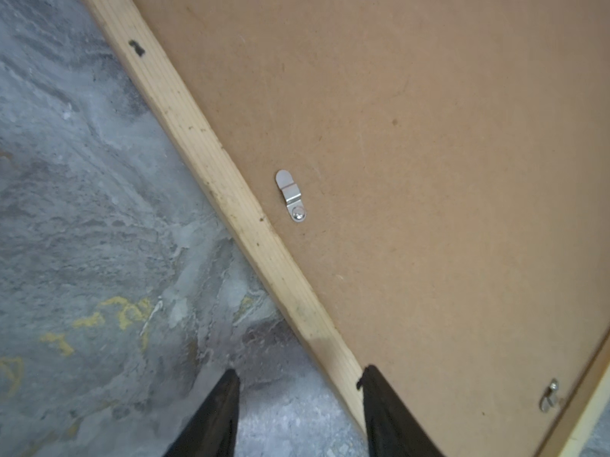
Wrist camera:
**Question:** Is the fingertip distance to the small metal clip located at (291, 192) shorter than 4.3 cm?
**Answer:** no

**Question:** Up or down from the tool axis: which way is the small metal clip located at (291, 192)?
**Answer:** up

